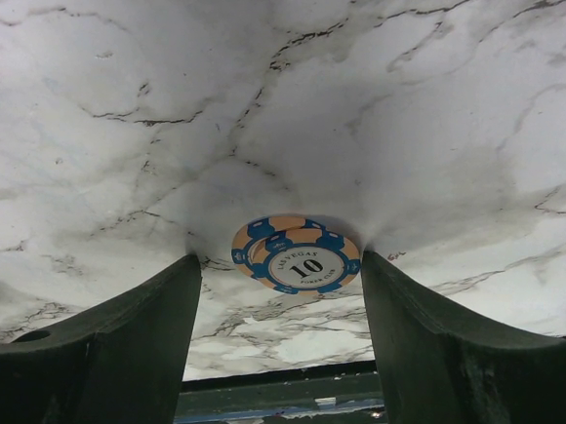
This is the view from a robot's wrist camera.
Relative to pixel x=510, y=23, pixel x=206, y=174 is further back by 4 cm.
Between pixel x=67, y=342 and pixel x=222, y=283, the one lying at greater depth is pixel x=222, y=283.
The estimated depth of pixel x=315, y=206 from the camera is 13 cm.
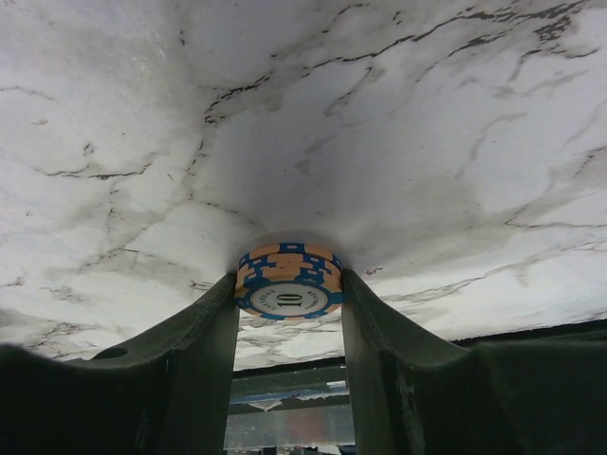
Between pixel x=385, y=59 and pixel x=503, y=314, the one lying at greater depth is pixel x=503, y=314.
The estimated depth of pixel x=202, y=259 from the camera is 14 cm.
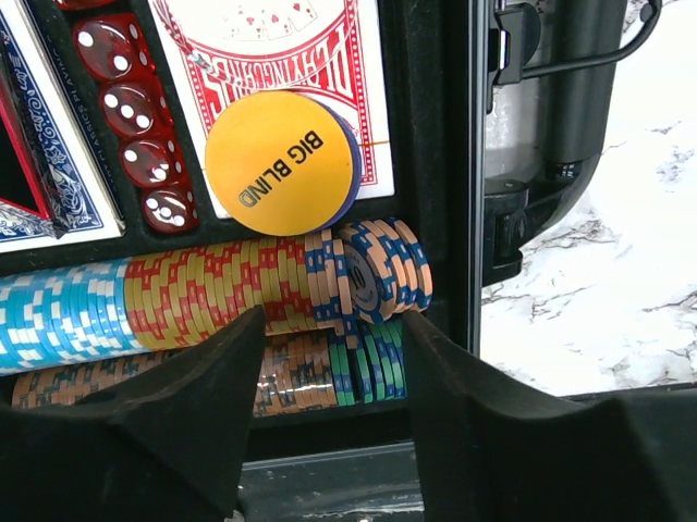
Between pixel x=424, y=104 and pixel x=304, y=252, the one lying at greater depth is pixel x=304, y=252.
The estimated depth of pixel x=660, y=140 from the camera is 18 cm.
